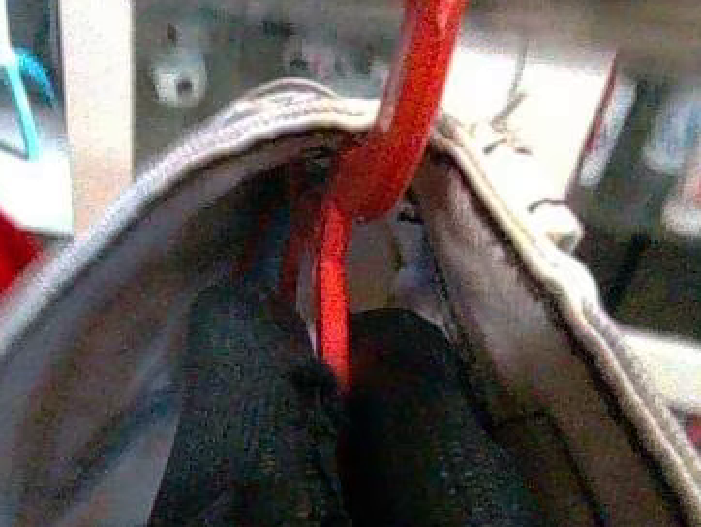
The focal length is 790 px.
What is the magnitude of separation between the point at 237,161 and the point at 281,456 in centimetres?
3.0

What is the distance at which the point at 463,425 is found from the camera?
7.1cm

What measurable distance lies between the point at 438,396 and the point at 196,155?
3.2 cm

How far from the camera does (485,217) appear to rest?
85 mm

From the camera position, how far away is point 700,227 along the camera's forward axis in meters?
0.771

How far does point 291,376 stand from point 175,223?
22 mm

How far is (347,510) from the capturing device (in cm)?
6.6

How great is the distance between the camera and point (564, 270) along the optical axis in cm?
8.0

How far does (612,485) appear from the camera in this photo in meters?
0.080

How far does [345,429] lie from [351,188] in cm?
2.5

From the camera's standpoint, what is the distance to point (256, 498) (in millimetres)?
60

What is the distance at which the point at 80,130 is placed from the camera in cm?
65.4

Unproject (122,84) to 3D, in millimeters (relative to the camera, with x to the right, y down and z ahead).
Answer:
(-203, -158, 674)

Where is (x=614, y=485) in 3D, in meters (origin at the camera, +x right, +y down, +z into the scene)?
(0.025, 0.022, 0.080)

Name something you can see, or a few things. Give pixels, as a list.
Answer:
- red hanger [425, 37]
